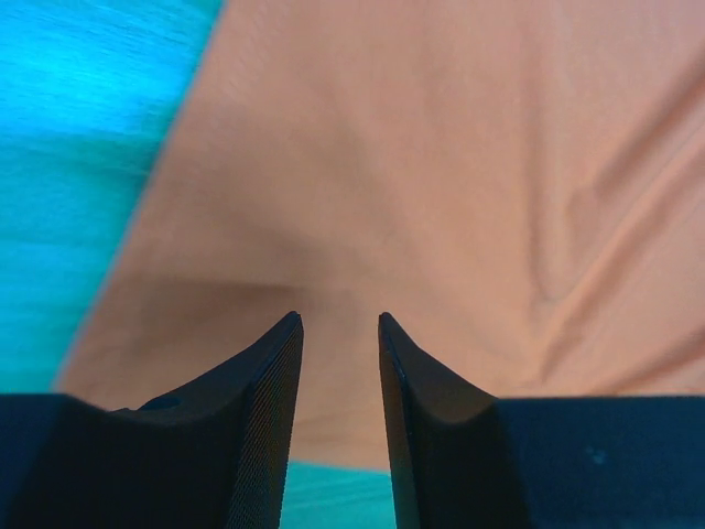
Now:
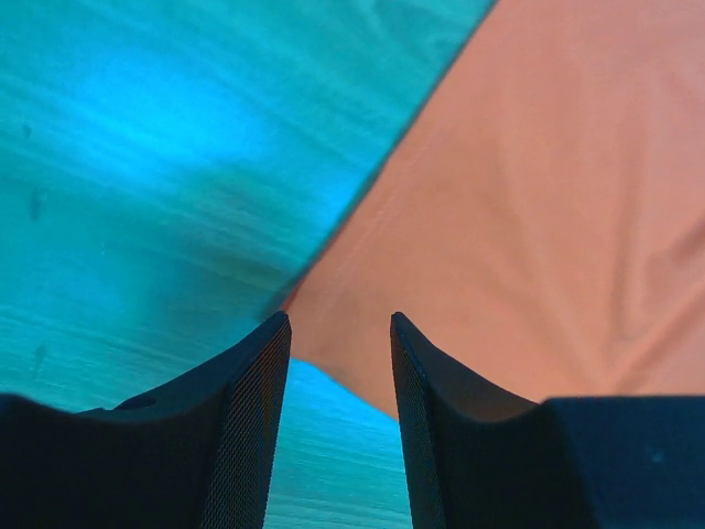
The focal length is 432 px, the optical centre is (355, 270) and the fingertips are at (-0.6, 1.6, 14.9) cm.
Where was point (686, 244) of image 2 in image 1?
[613, 171]
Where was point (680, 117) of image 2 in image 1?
[584, 12]
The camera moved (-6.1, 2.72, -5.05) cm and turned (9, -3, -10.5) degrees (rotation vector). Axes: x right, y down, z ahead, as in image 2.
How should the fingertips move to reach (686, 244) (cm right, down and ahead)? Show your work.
Match in image 1: (613, 171)
Lens distortion: small
With the camera's turn undone = (613, 171) rotated by (-9, 3, 10.5) degrees = (648, 289)
Shift in y = 289 - 244 = 45 px
Pixels from centre = 289 - 270 = 19 px
Depth = (focal length * move down - pixels from centre * move ahead) / shift = (432 * 2.72 - 19 * (-5.05)) / 45 = (1175.04 - (-95.95)) / 45 = 1270.99 / 45 = 28.2 cm
Right of the camera ~ 21.9 cm
Down from the camera ~ -1.8 cm
Offset = (right, down, depth) - fingertips = (21.9, -1.8, 28.2) - (-0.6, 1.6, 14.9) = (22.5, -3.4, 13.3) cm
Would the fingertips close on that exact spot? no
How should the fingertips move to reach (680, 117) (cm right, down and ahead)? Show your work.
Match in image 1: (584, 12)
Lens distortion: small
With the camera's turn undone = (584, 12) rotated by (-9, 3, 10.5) degrees = (632, 135)
Shift in x = 632 - 680 = -48 px
Pixels from centre = 632 - 355 = 277 px
Depth = (focal length * move right - pixels from centre * move ahead) / shift = (432 * (-6.1) - 277 * (-5.05)) / (-48) = (-2635.2 - (-1398.85)) / (-48) = -1236.35 / (-48) = 25.8 cm
Right of the camera ~ 19.6 cm
Down from the camera ~ -9.3 cm
Offset = (right, down, depth) - fingertips = (19.6, -9.3, 25.8) - (-0.6, 1.6, 14.9) = (20.2, -10.9, 10.9) cm
Would the fingertips close on that exact spot? no
